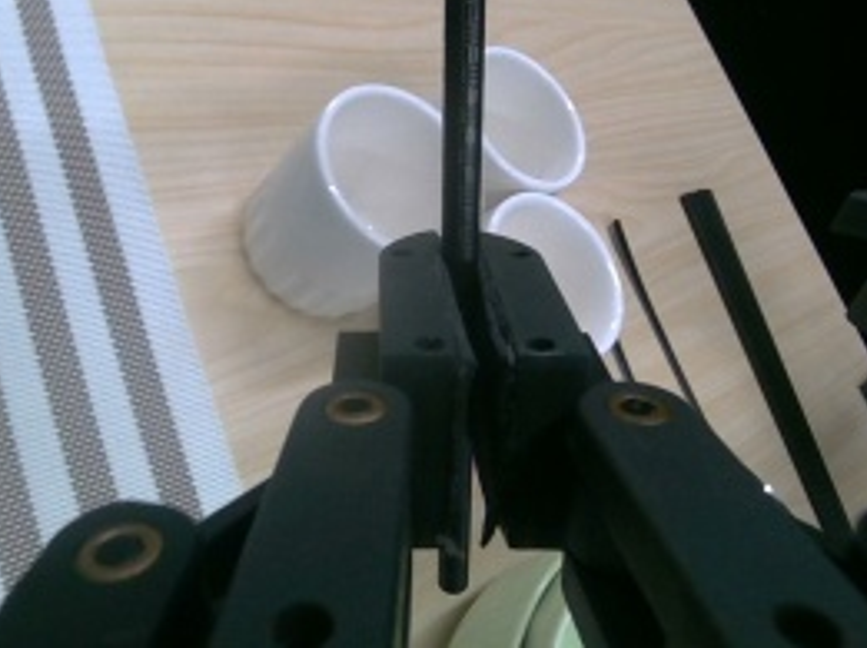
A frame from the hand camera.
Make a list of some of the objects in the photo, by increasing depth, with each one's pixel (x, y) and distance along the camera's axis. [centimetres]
white cup: [576, 254]; 27.6 cm
white cup: [367, 174]; 28.0 cm
white cup: [533, 134]; 30.6 cm
black flat strip: [702, 211]; 44.7 cm

